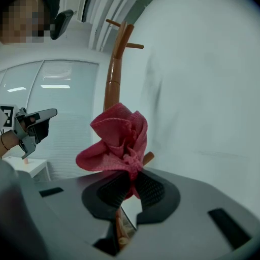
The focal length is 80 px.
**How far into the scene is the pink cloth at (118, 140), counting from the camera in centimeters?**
10.1 centimeters

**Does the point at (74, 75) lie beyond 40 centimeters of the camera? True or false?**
true

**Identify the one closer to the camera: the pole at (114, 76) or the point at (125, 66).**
the pole at (114, 76)

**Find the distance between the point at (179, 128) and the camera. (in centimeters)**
24.2 centimeters

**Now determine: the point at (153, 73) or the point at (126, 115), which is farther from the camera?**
the point at (153, 73)

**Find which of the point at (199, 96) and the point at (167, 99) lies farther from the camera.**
the point at (167, 99)

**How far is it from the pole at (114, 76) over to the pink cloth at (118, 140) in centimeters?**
13.8 centimeters

